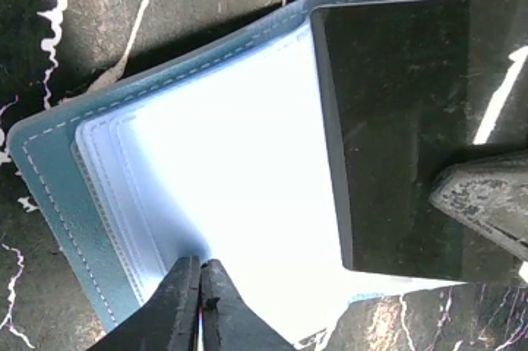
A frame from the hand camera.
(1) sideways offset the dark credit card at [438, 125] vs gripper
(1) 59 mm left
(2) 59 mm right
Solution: (2)
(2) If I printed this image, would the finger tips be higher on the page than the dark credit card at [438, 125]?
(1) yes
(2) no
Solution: (2)
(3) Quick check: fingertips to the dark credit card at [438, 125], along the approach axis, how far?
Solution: 22 mm
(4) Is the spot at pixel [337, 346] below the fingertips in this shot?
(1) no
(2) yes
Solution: (2)
